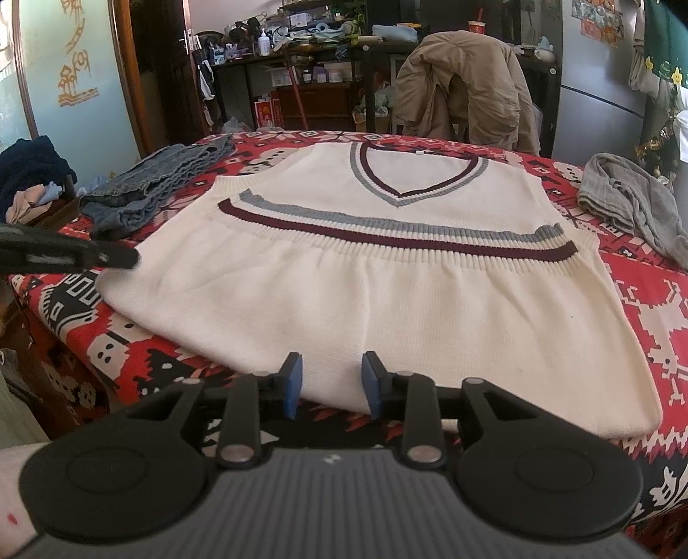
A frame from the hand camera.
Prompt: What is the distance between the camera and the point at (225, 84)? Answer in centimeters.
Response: 202.5 centimeters

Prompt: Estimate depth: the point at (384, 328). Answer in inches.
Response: 7.3 inches

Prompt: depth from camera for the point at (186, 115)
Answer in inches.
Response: 77.1 inches

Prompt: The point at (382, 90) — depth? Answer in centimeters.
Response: 157.7 centimeters

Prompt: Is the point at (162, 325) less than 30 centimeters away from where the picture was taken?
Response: yes

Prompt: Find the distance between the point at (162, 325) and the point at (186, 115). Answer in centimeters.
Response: 237.3 centimeters

